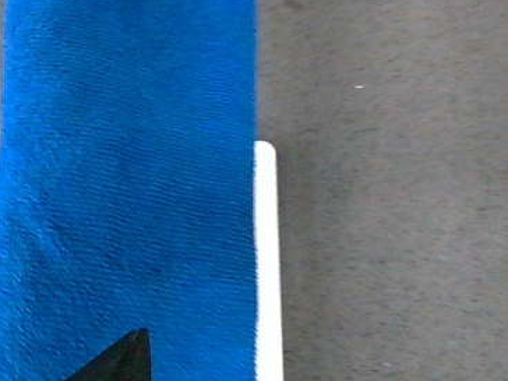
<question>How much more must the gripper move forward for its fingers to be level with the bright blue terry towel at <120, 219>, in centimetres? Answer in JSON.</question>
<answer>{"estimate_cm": 10.5}</answer>
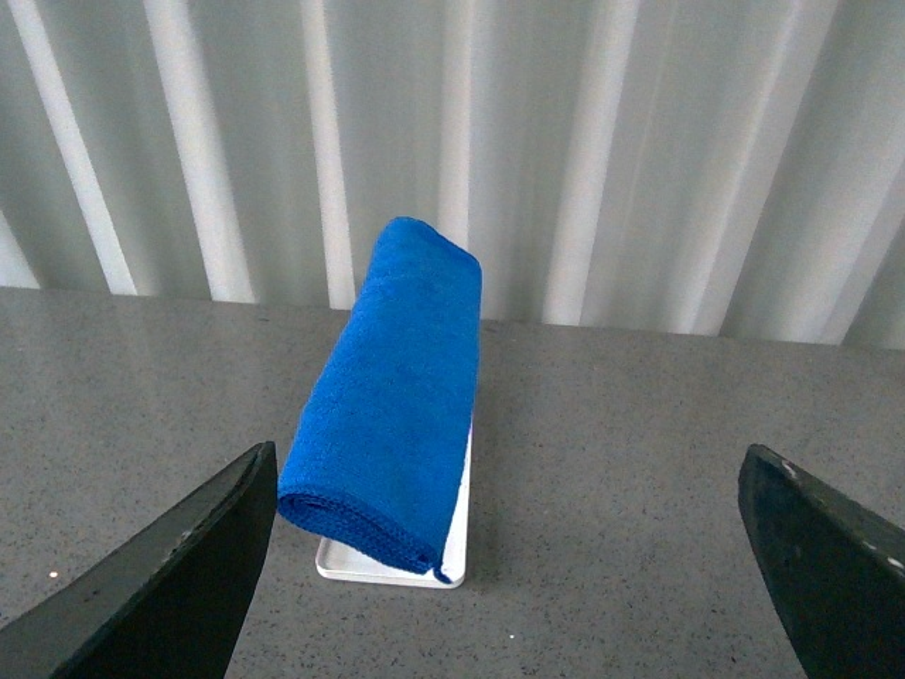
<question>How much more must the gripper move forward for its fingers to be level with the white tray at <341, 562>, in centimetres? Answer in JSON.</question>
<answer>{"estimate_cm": 19.3}</answer>
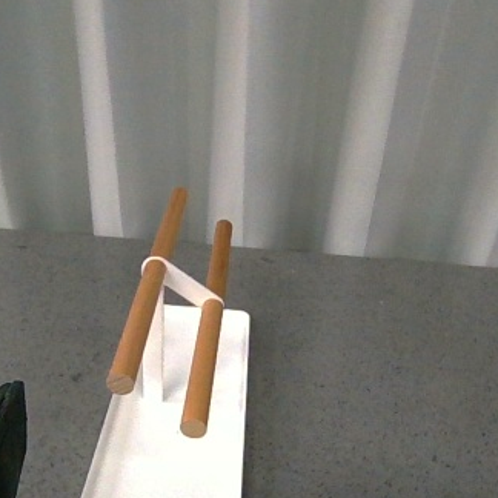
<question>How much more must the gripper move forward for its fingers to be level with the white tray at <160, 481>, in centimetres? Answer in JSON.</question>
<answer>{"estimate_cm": 22.0}</answer>
